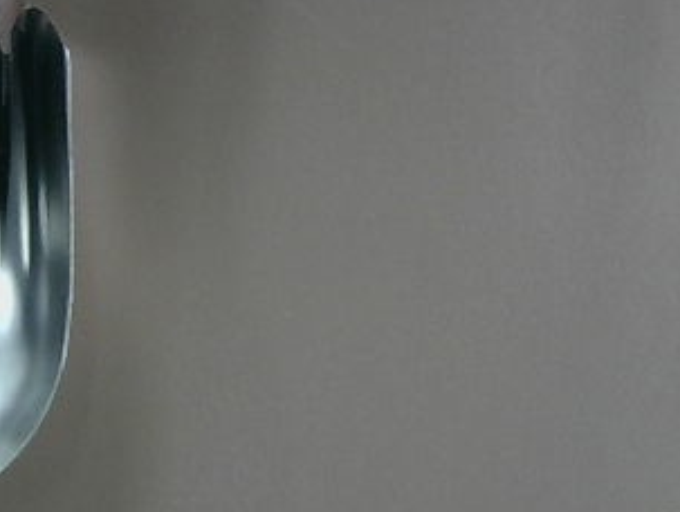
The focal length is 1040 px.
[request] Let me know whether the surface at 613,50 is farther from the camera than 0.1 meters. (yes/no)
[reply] Yes.
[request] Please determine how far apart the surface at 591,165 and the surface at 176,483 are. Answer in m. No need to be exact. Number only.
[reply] 0.16
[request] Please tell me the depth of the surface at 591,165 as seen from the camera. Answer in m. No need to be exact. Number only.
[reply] 0.32
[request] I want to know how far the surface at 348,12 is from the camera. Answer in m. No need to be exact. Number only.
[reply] 0.31
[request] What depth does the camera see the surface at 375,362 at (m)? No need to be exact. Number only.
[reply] 0.33
